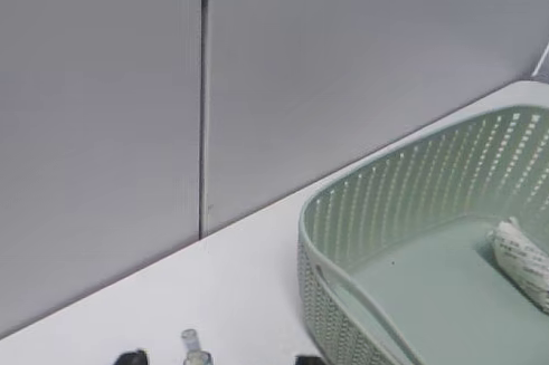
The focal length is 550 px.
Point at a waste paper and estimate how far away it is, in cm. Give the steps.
Pixel: (527, 257)
Endpoints: (519, 288), (547, 254)
Apparent size = √((547 − 519)² + (288 − 254)²) = 44 px
Physical size ≈ 2.7 cm
Distance = focal length × physical size / apparent size = 550 × 2.7 / 44 = 33.8 cm
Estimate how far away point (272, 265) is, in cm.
38.0
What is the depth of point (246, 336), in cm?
34.0
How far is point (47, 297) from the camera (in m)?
0.34
